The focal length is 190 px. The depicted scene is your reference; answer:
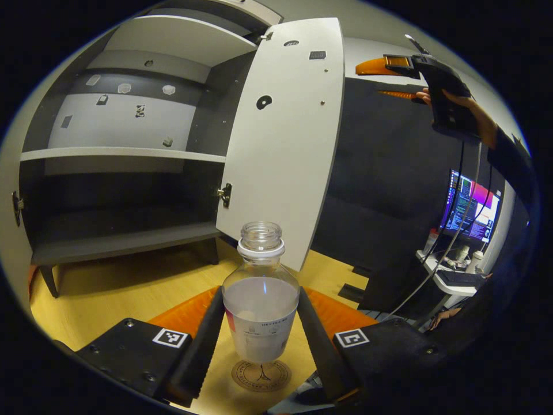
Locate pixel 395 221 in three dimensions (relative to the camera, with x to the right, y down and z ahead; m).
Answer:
(0.699, 0.089, 0.917)

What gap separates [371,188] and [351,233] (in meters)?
0.325

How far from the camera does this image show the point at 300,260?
305 mm

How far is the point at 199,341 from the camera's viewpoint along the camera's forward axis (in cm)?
6.4

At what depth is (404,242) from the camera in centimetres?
89.9

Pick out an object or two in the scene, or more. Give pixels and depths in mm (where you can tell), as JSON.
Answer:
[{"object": "cabinet", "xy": [124, 154], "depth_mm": 206}, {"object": "lit monitor", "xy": [470, 207]}, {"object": "round brown coaster", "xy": [261, 376]}, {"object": "table", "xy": [124, 288], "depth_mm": 274}]

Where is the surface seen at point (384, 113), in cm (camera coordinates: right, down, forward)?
(78.0, -75.3, 98.1)

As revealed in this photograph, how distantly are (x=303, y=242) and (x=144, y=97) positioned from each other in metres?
0.638

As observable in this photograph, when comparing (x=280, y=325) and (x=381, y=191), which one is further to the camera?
(x=381, y=191)

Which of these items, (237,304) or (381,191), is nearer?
(237,304)

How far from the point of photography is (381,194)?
95.0 cm

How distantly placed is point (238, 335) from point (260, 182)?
11.30 inches

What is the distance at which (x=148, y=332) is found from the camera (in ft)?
0.175

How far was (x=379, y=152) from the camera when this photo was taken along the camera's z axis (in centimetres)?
100.0

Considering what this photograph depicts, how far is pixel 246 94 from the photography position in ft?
1.167

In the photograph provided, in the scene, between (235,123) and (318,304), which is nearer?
(318,304)

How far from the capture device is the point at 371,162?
967 mm

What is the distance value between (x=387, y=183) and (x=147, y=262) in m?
1.179
